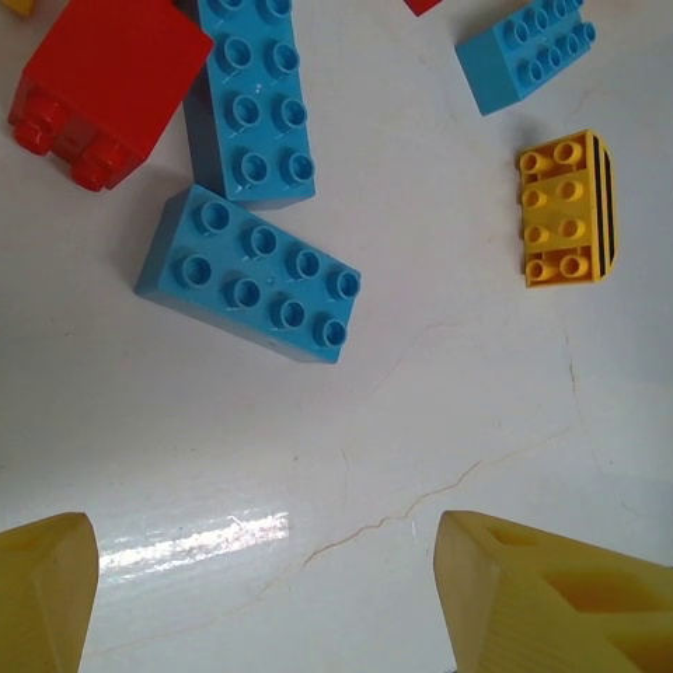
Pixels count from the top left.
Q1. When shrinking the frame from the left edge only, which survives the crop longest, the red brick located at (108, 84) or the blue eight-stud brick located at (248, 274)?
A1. the blue eight-stud brick

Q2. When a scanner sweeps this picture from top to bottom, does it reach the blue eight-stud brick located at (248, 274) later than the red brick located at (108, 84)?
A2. yes

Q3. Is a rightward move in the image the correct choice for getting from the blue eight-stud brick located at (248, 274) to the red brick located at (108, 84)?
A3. no

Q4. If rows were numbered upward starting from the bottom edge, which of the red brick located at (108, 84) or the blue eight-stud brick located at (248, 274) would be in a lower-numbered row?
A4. the blue eight-stud brick

